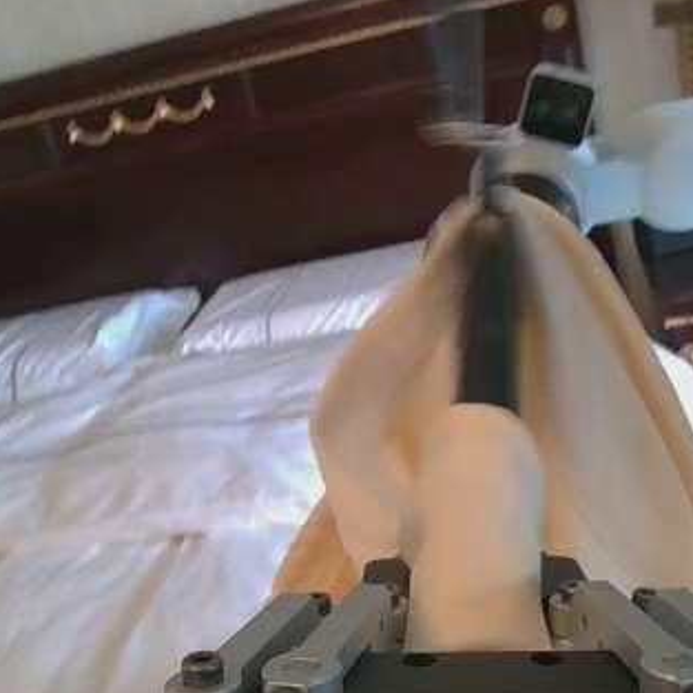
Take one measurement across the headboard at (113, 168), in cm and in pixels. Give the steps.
Real span ~ 50.5 cm
Edge pixels: (85, 62), (144, 285)
Apparent span = sqrt((144 - 85)**2 + (285 - 62)**2) = 231 px
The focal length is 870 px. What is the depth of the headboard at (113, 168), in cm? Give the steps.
Distance from the camera = focal length * real span / apparent span = 870 * 50.5 / 231 = 190.2 cm
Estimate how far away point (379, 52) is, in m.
1.802
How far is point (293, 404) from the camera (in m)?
1.151
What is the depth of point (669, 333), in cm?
144.1
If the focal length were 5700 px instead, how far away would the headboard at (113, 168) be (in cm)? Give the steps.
Distance from the camera = focal length * real span / apparent span = 5700 * 50.5 / 231 = 1246.1 cm
